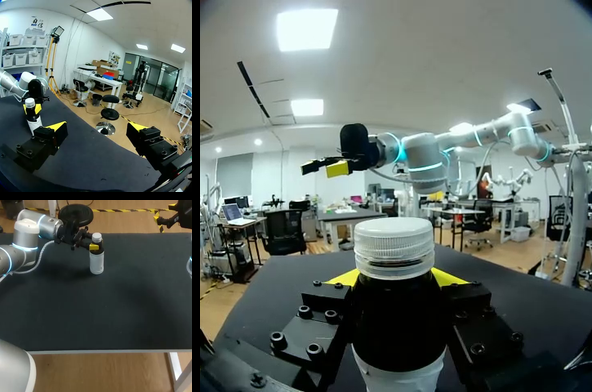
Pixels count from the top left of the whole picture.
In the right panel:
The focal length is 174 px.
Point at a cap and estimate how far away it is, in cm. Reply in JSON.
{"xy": [393, 244], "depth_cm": 8.3}
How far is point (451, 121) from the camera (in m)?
2.80
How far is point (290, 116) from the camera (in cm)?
207.1
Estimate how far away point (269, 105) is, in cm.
162.3
